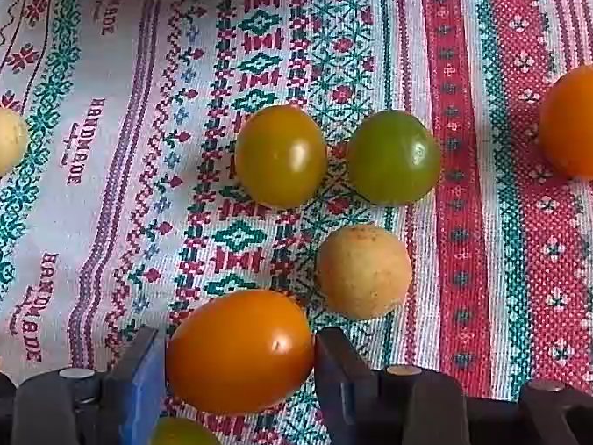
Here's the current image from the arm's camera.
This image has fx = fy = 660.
As a shutter curtain closes across the frame starting from the right, which is hidden last, the green tomato seen at (392, 156) or the orange tomato seen at (241, 350)? Format: JSON

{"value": "the orange tomato"}

If the image were mirrored left-to-right, which side would the yellow-green tomato seen at (280, 148) be on relative to the green tomato seen at (392, 156), left or right? Format: JSON

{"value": "right"}

